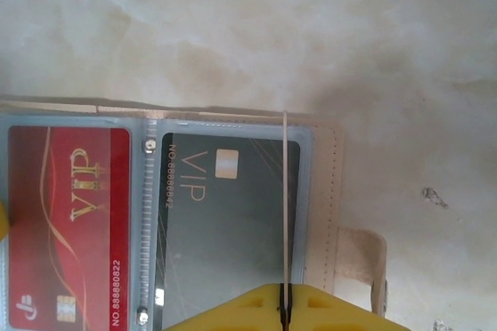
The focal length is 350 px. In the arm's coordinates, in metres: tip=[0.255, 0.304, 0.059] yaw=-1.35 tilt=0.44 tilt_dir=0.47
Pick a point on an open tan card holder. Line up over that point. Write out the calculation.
Open tan card holder: pixel (330, 186)
Going straight down, the gripper lands at: (299, 256)
Gap right in the image ~ 0.012 m
Gap up in the image ~ 0.028 m
Image right, in the arm's axes = (cos(yaw), sin(yaw)) = (cos(-1.35), sin(-1.35)) = (0.219, -0.976)
Image up, in the arm's axes = (-sin(yaw), cos(yaw)) = (0.976, 0.219)
Move = gap right * image right + gap up * image up = 0.012 * (0.219, -0.976) + 0.028 * (0.976, 0.219) = (0.030, -0.006) m
New position = tip + move = (0.255, 0.304) + (0.030, -0.006) = (0.285, 0.298) m
Length of the move = sqrt(0.030**2 + (-0.006)**2) = 0.031 m
Lined up already (within 0.02 m)? 0.031 >= 0.02, so no
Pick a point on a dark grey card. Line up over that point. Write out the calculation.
Dark grey card: pixel (222, 221)
Going straight down, the gripper lands at: (299, 256)
Gap right in the image ~ -0.030 m
Gap up in the image ~ 0.014 m
Image right, in the arm's axes = (cos(yaw), sin(yaw)) = (cos(-1.35), sin(-1.35)) = (0.219, -0.976)
Image up, in the arm's axes = (-sin(yaw), cos(yaw)) = (0.976, 0.219)
Move = gap right * image right + gap up * image up = -0.030 * (0.219, -0.976) + 0.014 * (0.976, 0.219) = (0.007, 0.032) m
New position = tip + move = (0.255, 0.304) + (0.007, 0.032) = (0.262, 0.336) m
Length of the move = sqrt(0.007**2 + 0.032**2) = 0.033 m
Lined up already (within 0.02 m)? 0.033 >= 0.02, so no
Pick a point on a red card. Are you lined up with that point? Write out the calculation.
Red card: pixel (68, 221)
Going straight down, the gripper lands at: (299, 256)
Gap right in the image ~ -0.094 m
Gap up in the image ~ 0.013 m
Image right, in the arm's axes = (cos(yaw), sin(yaw)) = (cos(-1.35), sin(-1.35)) = (0.219, -0.976)
Image up, in the arm's axes = (-sin(yaw), cos(yaw)) = (0.976, 0.219)
Move = gap right * image right + gap up * image up = -0.094 * (0.219, -0.976) + 0.013 * (0.976, 0.219) = (-0.008, 0.095) m
New position = tip + move = (0.255, 0.304) + (-0.008, 0.095) = (0.247, 0.399) m
Length of the move = sqrt((-0.008)**2 + 0.095**2) = 0.095 m
Lined up (within 0.02 m)? 0.095 >= 0.02, so no
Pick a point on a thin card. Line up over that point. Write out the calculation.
Thin card: pixel (285, 194)
Going straight down, the gripper lands at: (299, 256)
Gap right in the image ~ -0.006 m
Gap up in the image ~ 0.025 m
Image right, in the arm's axes = (cos(yaw), sin(yaw)) = (cos(-1.35), sin(-1.35)) = (0.219, -0.976)
Image up, in the arm's axes = (-sin(yaw), cos(yaw)) = (0.976, 0.219)
Move = gap right * image right + gap up * image up = -0.006 * (0.219, -0.976) + 0.025 * (0.976, 0.219) = (0.023, 0.011) m
New position = tip + move = (0.255, 0.304) + (0.023, 0.011) = (0.278, 0.315) m
Length of the move = sqrt(0.023**2 + 0.011**2) = 0.025 m
Lined up already (within 0.02 m)? 0.025 >= 0.02, so no
